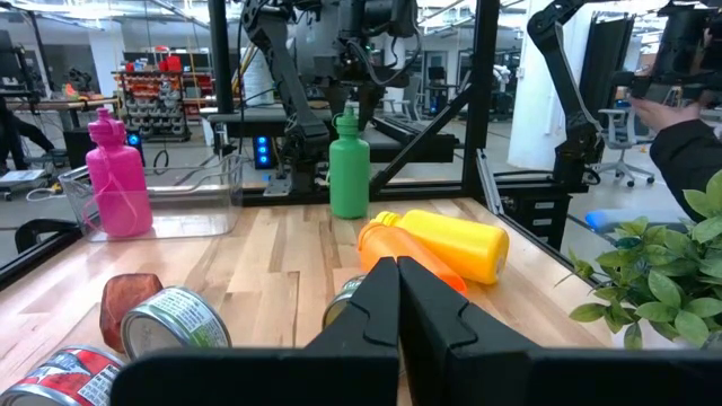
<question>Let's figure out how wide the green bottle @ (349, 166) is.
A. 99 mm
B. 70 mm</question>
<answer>B.</answer>
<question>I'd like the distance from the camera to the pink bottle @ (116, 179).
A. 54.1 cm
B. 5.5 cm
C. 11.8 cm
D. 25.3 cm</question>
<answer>A.</answer>
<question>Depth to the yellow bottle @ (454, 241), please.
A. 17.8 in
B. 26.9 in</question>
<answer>A.</answer>
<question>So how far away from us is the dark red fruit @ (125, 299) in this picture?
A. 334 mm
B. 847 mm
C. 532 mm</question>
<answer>A.</answer>
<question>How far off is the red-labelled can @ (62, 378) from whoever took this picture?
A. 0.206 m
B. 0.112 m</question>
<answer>A.</answer>
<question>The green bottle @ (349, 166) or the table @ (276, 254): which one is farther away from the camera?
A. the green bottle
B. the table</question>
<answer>A.</answer>
